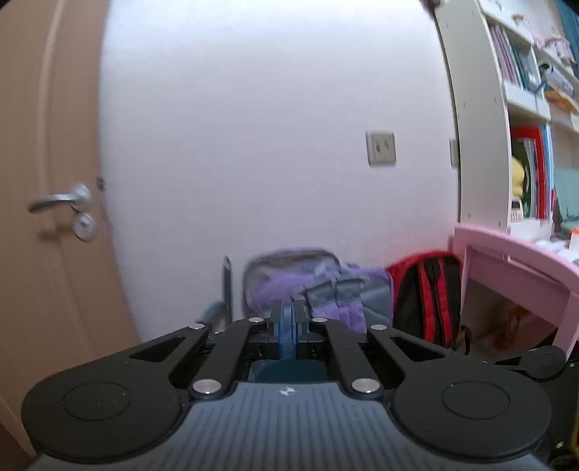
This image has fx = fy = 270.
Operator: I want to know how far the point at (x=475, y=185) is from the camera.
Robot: 64.5 cm.
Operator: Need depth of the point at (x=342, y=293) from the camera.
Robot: 49.1 cm.
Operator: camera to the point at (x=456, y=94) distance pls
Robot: 62.2 cm.
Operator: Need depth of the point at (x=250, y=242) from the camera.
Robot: 65.7 cm.
